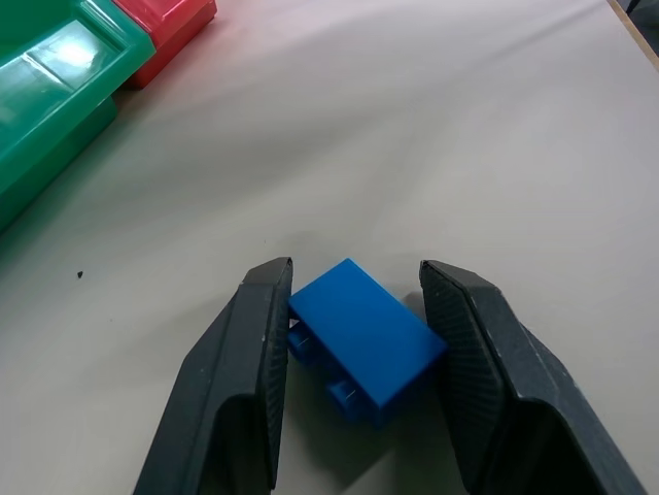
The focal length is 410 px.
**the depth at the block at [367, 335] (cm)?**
8.7 cm

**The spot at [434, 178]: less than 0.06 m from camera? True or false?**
False

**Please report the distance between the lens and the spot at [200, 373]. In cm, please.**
6.4 cm

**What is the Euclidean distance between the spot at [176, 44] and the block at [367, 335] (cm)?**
22.8 cm

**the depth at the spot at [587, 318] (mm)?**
92 mm

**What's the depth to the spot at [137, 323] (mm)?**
116 mm

